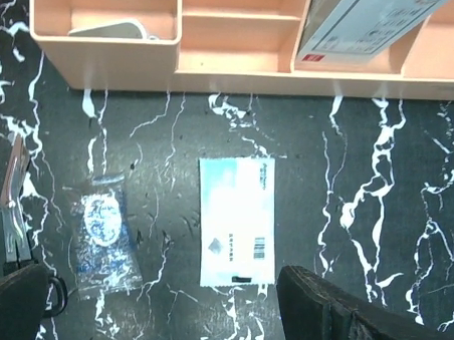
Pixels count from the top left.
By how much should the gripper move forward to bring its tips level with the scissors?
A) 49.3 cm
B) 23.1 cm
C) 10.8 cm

C) 10.8 cm

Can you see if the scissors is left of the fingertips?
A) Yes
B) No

A) Yes

